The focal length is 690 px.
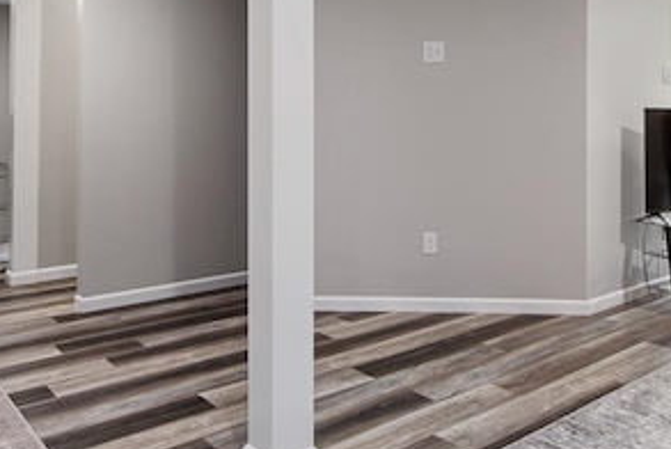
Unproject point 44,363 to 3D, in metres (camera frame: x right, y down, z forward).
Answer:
(-1.44, 0.67, 3.73)

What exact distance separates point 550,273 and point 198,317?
220 cm

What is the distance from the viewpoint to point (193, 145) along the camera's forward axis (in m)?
4.97

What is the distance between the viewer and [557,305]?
14.0 feet

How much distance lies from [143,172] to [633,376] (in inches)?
130

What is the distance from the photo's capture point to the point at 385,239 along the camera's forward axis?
4.40 meters

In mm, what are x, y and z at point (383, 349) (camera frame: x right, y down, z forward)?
(268, 636, 3725)

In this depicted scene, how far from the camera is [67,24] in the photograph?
5.37 meters

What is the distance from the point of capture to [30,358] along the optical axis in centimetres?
380

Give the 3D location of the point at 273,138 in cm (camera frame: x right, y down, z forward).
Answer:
(-19, -29, 224)

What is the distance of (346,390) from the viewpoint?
3.19 meters

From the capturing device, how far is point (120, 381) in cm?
343

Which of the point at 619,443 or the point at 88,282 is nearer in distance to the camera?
the point at 619,443

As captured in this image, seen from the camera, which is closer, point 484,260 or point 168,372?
point 168,372

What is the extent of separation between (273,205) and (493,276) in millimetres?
2417

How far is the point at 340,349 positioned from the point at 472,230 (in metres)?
1.18

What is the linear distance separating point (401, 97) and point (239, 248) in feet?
5.76

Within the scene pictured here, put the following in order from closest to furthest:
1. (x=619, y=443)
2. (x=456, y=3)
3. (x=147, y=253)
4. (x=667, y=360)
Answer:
(x=619, y=443), (x=667, y=360), (x=456, y=3), (x=147, y=253)

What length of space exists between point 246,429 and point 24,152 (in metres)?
3.41

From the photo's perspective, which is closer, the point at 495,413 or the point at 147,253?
the point at 495,413

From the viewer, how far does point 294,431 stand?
2.46 m

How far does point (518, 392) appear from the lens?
3.11 meters

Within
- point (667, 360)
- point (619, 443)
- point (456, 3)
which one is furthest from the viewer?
point (456, 3)
